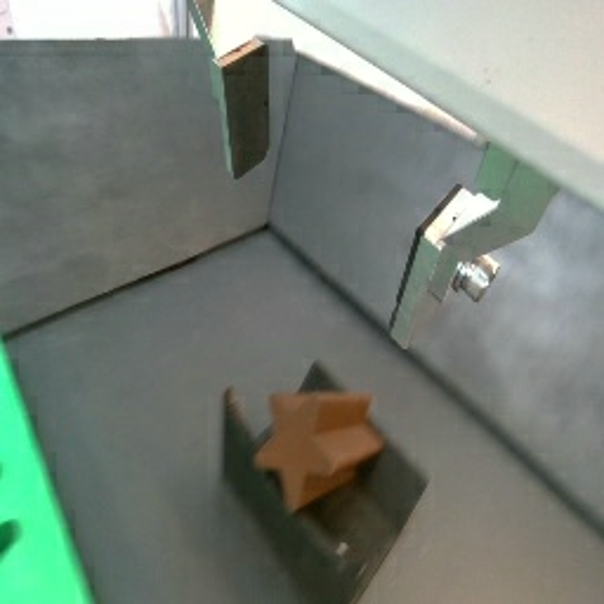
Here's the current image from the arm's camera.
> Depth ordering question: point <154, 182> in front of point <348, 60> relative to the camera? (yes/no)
yes
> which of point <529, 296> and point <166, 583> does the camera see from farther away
point <529, 296>
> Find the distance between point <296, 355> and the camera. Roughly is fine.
39cm
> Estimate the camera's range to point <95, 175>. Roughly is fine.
40cm
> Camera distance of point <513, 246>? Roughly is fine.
39cm
